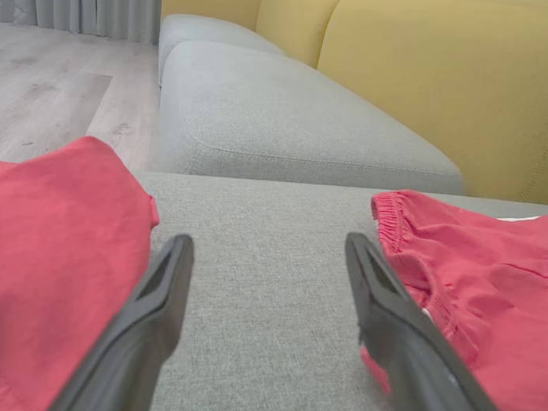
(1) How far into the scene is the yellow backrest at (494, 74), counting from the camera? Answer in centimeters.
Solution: The estimated depth of the yellow backrest at (494, 74) from the camera is 76.9 cm.
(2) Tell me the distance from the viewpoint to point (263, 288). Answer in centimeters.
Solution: Looking through the camera, point (263, 288) is about 24.0 cm away.
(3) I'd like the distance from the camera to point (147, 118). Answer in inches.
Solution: The camera sees point (147, 118) at a depth of 62.7 in.
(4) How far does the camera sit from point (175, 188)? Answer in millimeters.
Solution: Along the camera's viewing axis, point (175, 188) is 351 mm out.
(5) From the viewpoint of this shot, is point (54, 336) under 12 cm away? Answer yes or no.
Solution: No.
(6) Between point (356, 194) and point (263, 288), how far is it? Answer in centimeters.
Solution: Between point (263, 288) and point (356, 194), the distance is 21.2 cm.
